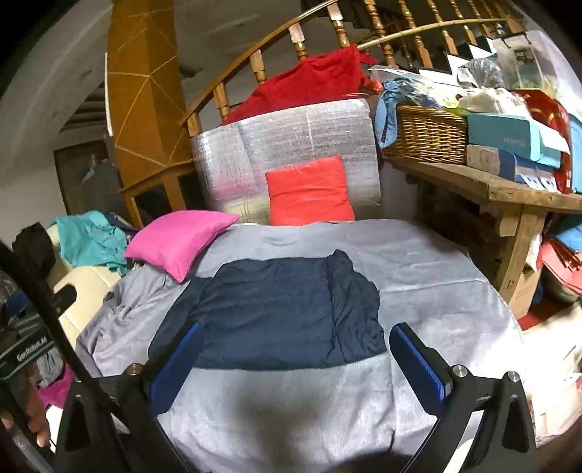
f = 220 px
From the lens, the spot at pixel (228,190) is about 122.0 centimeters away.
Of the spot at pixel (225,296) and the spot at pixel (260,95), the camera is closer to the spot at pixel (225,296).
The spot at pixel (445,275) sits 48.9 centimeters from the camera.
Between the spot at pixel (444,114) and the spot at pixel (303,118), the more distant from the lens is the spot at pixel (303,118).
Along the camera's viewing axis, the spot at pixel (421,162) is 65.7 centimeters out.
